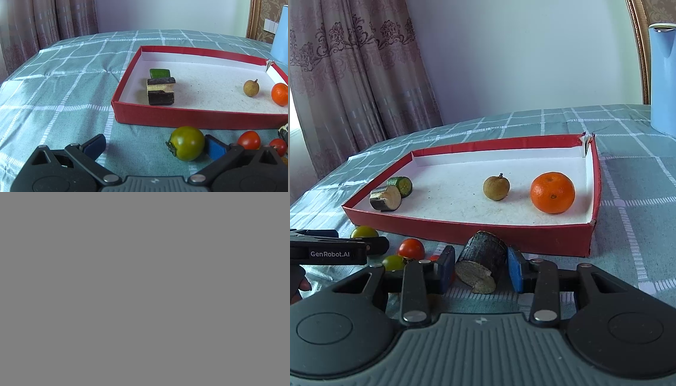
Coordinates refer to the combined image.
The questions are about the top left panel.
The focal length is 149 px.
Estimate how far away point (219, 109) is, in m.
0.192
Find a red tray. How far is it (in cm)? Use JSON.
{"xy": [199, 118], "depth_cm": 15.3}
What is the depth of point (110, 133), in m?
0.163
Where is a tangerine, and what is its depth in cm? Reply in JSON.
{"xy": [281, 94], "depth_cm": 18.3}
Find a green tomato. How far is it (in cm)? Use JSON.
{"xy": [187, 143], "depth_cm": 12.0}
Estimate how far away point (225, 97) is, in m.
0.214
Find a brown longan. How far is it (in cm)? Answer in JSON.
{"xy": [250, 88], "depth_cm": 20.6}
